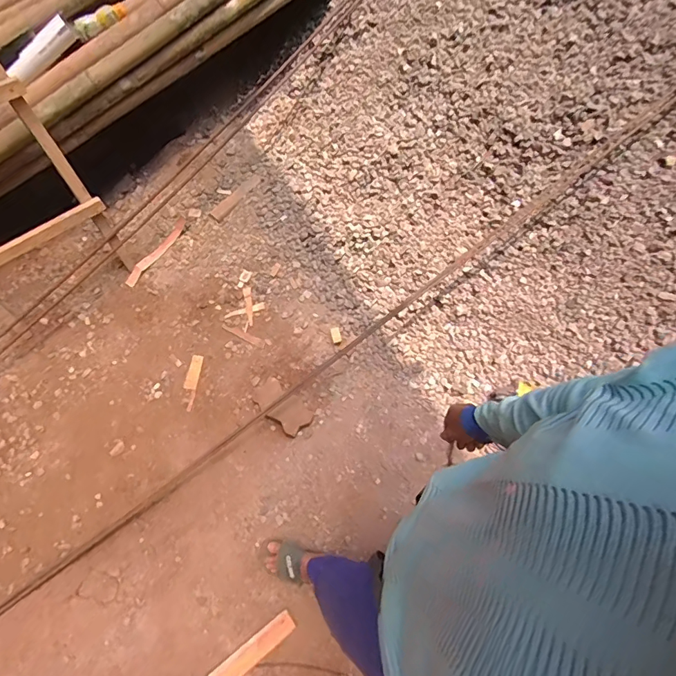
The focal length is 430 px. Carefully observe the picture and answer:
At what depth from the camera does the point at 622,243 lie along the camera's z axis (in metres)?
1.192

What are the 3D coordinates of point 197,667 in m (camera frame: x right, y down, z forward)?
(-0.405, 0.949, 1.234)

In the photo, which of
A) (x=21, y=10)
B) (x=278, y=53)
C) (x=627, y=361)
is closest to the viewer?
(x=627, y=361)

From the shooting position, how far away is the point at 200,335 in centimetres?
160.1

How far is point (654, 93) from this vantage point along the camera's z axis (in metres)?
1.034

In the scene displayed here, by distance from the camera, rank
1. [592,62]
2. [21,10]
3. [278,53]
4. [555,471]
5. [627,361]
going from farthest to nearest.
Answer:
1. [278,53]
2. [21,10]
3. [627,361]
4. [592,62]
5. [555,471]

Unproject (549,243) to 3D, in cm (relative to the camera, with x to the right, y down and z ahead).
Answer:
(63.8, -28.5, 129.5)

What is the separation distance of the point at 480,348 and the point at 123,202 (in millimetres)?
1546

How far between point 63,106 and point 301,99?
0.840m

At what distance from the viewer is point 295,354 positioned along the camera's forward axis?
61.16 inches

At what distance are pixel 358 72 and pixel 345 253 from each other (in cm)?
62.2

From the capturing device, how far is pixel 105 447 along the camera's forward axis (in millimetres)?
1471

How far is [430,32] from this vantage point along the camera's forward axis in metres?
1.373

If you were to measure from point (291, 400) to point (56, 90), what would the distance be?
1.249m

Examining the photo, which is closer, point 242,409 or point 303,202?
point 242,409

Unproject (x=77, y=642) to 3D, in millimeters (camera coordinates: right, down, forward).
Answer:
(-761, 888, 1251)

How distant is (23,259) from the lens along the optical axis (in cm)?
163.8

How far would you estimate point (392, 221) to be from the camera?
4.889ft

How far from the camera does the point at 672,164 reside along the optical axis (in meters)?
1.078

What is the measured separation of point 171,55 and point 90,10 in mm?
246

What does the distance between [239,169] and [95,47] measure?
593 millimetres

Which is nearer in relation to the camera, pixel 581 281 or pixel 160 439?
pixel 581 281
